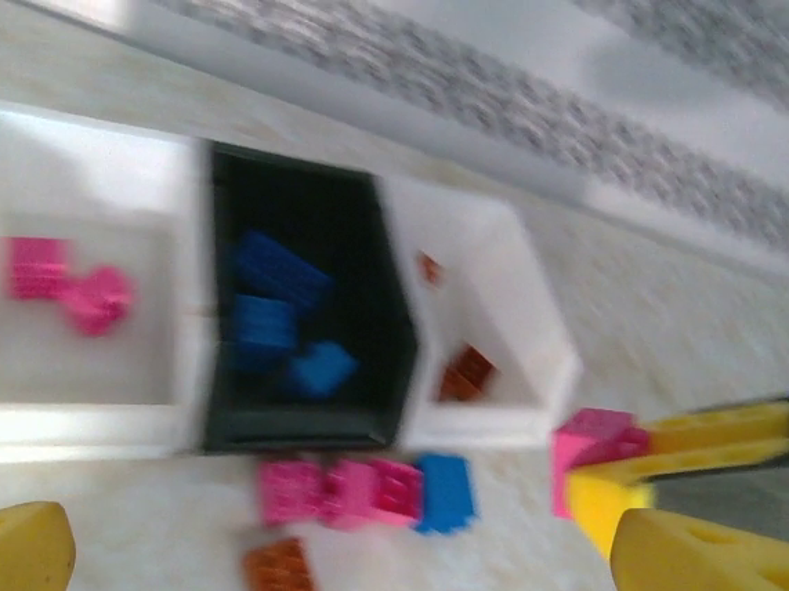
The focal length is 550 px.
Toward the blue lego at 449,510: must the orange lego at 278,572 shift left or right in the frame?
right
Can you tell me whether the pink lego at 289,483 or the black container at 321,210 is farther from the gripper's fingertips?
black container
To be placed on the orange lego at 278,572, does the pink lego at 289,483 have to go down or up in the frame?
down
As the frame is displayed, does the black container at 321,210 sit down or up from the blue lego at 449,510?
up
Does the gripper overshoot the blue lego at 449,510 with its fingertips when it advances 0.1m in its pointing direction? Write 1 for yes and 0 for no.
0
